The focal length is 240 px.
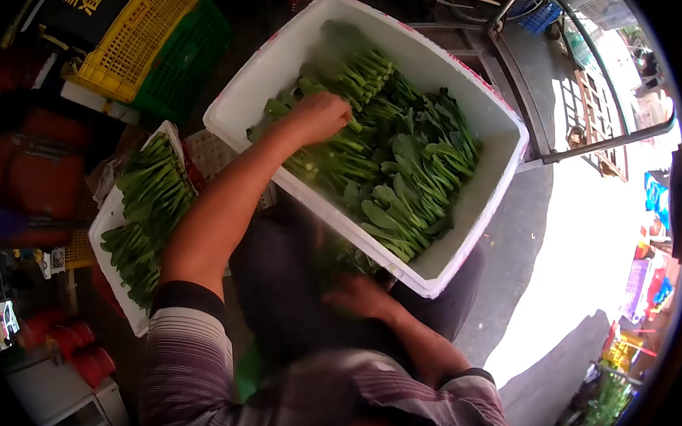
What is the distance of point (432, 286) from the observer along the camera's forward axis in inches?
15.20

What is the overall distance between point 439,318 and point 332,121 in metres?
0.436

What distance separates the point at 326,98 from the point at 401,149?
0.197 m

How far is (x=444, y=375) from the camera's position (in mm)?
339

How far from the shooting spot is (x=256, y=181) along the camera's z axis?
0.975ft

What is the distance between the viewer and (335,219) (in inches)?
15.30

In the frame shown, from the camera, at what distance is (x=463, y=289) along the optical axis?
44.8 cm

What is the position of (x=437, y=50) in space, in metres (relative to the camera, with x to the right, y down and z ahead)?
(0.206, -0.333, 0.377)

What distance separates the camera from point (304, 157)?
1.734 feet

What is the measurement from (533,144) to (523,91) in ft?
0.678

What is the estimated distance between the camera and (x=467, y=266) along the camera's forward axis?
1.474 ft

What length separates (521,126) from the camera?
38.3 centimetres

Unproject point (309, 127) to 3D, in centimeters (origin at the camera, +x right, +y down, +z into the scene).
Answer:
(-4.6, -12.9, 33.8)

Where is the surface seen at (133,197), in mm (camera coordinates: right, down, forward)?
(-504, -35, 416)

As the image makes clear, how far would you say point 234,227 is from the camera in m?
0.282

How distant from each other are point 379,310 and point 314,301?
124mm
